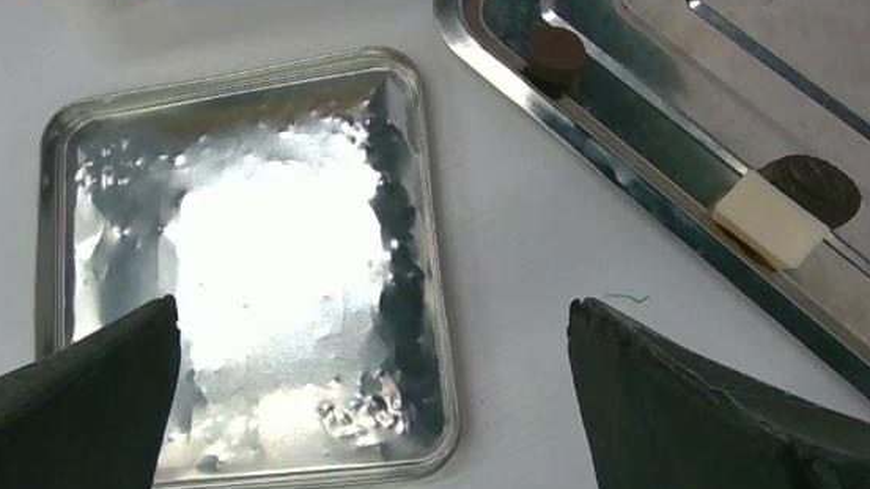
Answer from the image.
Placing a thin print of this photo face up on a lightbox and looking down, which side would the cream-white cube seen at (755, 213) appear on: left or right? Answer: right
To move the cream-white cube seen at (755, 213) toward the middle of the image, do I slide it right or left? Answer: left
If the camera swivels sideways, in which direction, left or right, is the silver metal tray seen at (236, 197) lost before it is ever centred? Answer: right
